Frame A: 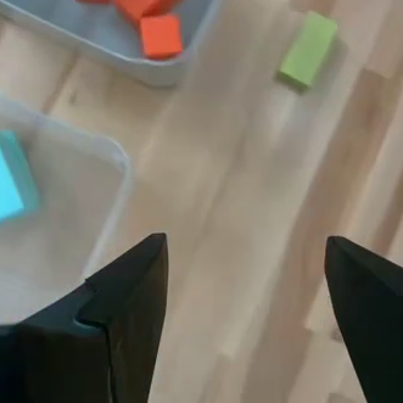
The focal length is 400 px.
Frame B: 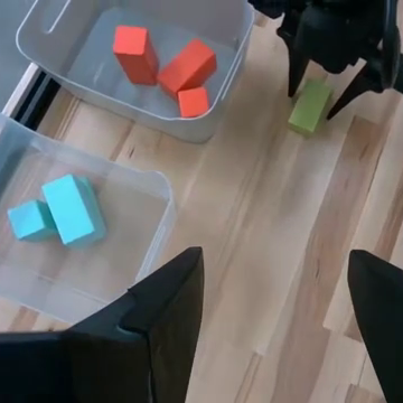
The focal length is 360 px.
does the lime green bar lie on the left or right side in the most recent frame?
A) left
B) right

B) right

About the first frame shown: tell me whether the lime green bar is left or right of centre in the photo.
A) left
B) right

B) right

